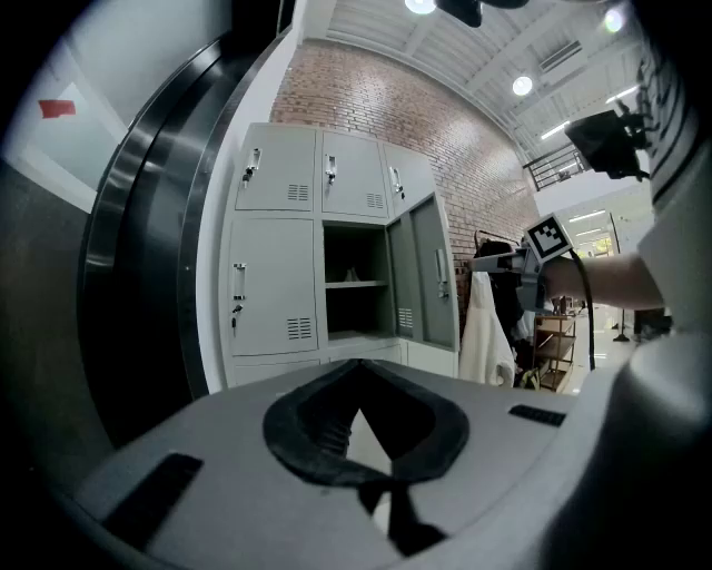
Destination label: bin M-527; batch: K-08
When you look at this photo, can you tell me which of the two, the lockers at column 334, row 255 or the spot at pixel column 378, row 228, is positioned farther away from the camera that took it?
lockers at column 334, row 255
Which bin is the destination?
The destination is bin M-527.
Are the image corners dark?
Yes, the fisheye view leaves the corners dark.
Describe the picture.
A wide-angle gripper camera view shows a set of metal lockers with one door open, in front of a brick wall, with a person's arm and hanging clothes on the right.
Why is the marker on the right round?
It's not round; it's square.
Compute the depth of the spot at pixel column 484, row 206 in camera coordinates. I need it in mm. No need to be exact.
1641
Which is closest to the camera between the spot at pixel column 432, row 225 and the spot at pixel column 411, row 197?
spot at pixel column 432, row 225
